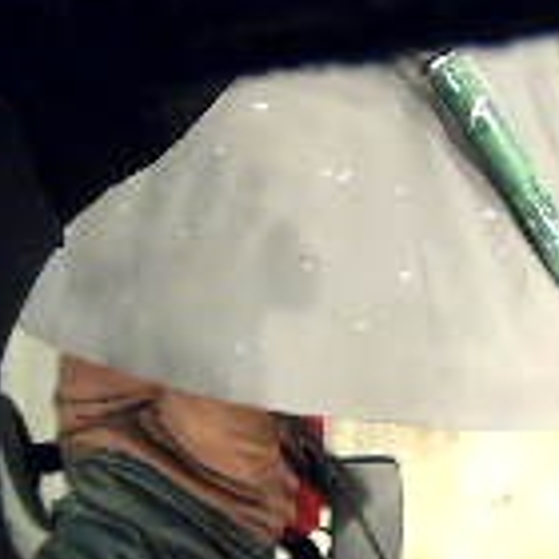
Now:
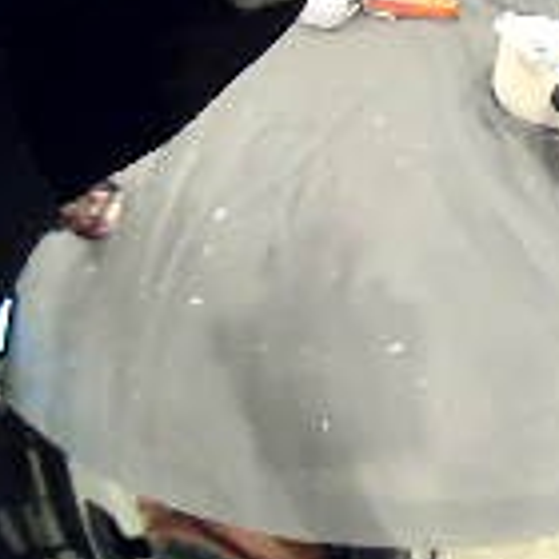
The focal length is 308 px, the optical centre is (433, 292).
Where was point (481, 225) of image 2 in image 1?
[558, 140]
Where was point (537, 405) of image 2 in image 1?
out of view
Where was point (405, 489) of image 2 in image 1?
[472, 362]
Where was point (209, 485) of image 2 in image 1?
[222, 343]
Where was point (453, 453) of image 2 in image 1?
[518, 331]
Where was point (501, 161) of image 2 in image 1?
out of view
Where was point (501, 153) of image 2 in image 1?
out of view
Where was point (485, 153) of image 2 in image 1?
out of view
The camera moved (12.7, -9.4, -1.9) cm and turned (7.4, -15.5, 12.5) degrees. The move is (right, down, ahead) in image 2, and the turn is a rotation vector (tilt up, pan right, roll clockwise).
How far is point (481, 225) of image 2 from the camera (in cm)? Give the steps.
Match in image 1: (558, 140)
Lens distortion: too large to triangulate
Depth by eye ≈ 28.7 cm
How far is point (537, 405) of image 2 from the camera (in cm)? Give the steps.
Match in image 1: out of view, so can't triangulate
Depth by eye ≈ 25.2 cm
